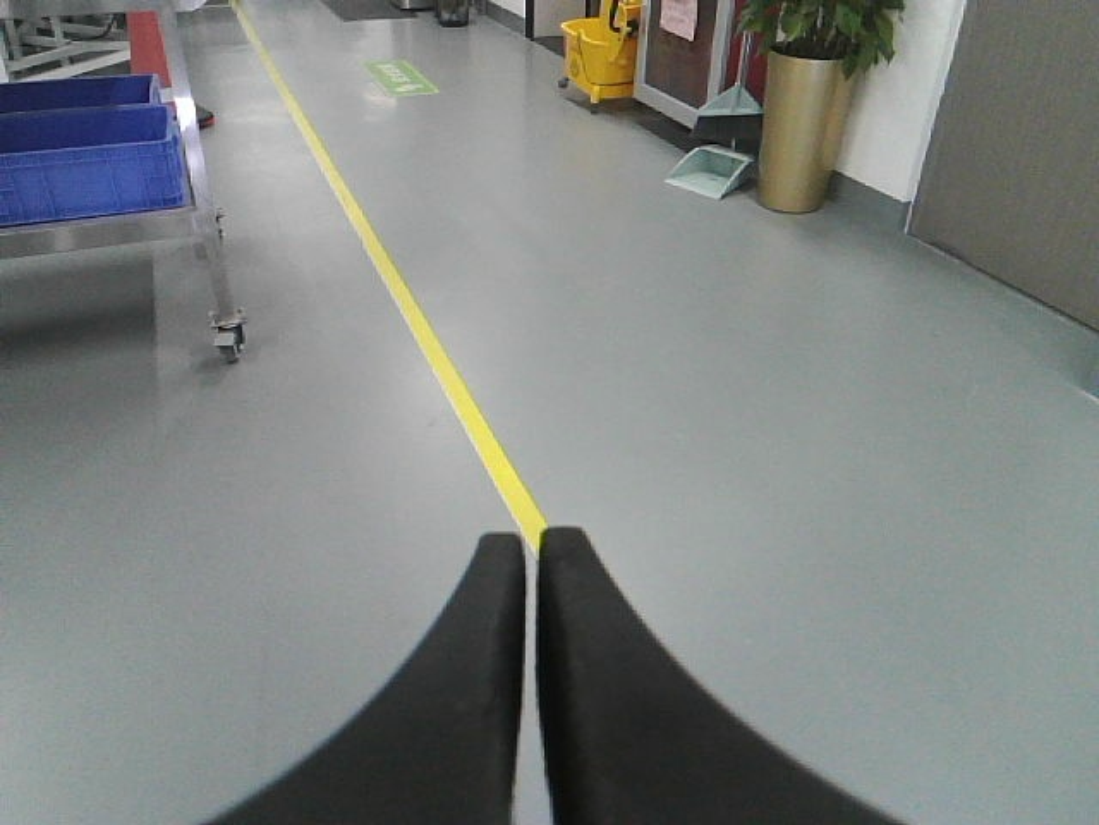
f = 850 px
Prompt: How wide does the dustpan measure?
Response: 0.28 m

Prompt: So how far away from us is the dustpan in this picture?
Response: 3.25 m

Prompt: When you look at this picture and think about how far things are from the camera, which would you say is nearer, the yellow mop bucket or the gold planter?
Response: the gold planter

